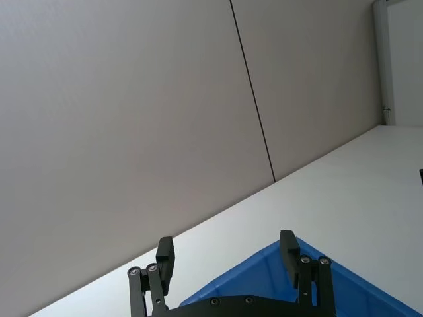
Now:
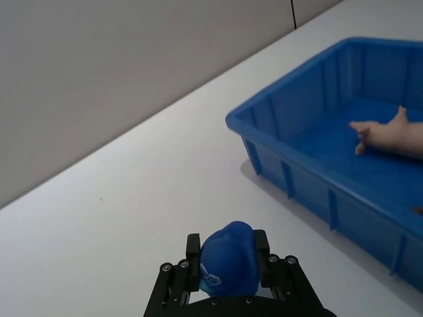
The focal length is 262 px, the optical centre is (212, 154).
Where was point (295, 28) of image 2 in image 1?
[274, 181]
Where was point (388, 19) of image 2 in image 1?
[345, 191]
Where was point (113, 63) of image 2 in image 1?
[111, 215]
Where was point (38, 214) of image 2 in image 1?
out of view
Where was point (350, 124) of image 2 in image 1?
out of view
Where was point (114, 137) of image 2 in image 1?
[100, 276]
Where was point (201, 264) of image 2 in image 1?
out of view
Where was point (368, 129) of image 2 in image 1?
out of view
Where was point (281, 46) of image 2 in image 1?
[258, 201]
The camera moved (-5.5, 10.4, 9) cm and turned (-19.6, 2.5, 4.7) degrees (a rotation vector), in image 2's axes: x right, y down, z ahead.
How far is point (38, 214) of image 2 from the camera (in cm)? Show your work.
Same point in image 1: out of view, so can't triangulate
Depth ≈ 34.3 cm
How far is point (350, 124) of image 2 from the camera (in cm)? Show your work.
Same point in image 1: out of view, so can't triangulate
Depth ≈ 24.7 cm
